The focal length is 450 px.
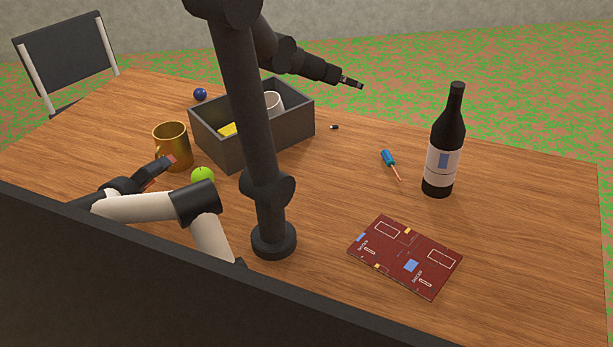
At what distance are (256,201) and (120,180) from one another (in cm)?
28.6

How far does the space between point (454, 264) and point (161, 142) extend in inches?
30.44

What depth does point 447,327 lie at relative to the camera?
85.1 centimetres

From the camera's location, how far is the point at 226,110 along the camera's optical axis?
1332 mm

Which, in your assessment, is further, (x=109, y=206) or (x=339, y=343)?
(x=109, y=206)

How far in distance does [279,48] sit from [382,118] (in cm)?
210.8

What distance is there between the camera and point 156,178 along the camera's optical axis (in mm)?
1212

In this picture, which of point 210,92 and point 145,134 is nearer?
point 145,134

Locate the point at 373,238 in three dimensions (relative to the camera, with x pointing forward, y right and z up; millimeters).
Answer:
(1011, 151, -148)

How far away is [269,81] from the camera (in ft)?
4.521

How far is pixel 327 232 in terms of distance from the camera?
104.4cm

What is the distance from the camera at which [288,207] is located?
1.112 metres

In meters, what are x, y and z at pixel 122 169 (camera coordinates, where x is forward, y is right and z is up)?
(1.247, -0.514, 0.011)

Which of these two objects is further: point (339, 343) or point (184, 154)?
point (184, 154)

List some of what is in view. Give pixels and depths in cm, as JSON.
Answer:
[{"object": "ball", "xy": [199, 94], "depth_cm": 147.9}, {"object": "bottle", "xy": [444, 146], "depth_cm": 101.2}, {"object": "screwdriver", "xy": [389, 162], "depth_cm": 119.8}, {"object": "book", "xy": [405, 256], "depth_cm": 96.9}]

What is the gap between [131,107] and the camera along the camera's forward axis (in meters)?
1.497

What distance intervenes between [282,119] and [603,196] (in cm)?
193.4

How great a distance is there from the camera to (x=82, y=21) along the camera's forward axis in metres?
2.157
